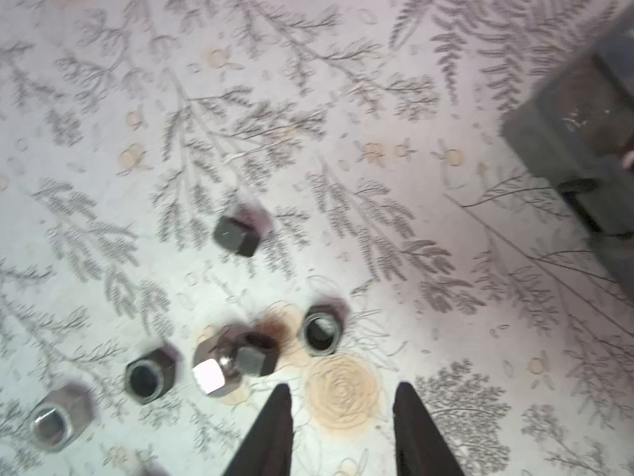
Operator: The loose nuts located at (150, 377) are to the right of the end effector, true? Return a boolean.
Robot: false
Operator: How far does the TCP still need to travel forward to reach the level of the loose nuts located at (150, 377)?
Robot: 5.8 centimetres
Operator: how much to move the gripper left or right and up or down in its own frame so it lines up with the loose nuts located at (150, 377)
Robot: left 9.6 centimetres, down 6.1 centimetres
